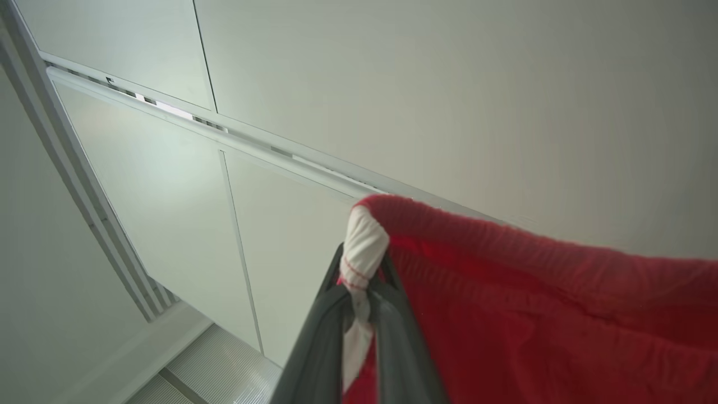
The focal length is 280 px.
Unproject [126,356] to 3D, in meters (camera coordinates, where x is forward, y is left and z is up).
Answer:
(2.020, 1.755, -0.990)

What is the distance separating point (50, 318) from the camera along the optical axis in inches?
55.94

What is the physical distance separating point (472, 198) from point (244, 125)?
401 millimetres

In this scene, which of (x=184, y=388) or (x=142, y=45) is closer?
(x=142, y=45)

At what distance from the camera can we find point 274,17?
360 millimetres

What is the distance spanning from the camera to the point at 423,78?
1.073 feet

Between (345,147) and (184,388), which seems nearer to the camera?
(345,147)

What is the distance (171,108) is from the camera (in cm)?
54.5

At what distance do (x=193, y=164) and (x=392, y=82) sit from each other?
499mm

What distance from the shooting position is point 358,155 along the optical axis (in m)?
0.426

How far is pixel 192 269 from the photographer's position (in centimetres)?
96.3

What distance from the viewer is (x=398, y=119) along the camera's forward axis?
0.368 m

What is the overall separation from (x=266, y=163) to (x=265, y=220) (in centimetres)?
14.6

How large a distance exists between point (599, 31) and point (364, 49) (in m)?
0.238

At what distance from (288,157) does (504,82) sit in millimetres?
343

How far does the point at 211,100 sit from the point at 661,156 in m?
0.631

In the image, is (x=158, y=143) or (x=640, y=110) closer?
(x=640, y=110)

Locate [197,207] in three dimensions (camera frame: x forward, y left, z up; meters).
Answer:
(0.720, 0.425, 0.045)

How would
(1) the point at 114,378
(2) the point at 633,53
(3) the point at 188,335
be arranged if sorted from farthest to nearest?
(3) the point at 188,335 > (1) the point at 114,378 > (2) the point at 633,53

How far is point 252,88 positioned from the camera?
1.455 ft

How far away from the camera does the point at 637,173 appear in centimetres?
28.2

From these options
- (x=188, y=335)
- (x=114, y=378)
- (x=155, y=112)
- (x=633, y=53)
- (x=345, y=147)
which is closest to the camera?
(x=633, y=53)

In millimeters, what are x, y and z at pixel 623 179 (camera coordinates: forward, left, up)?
(292, -290, 50)
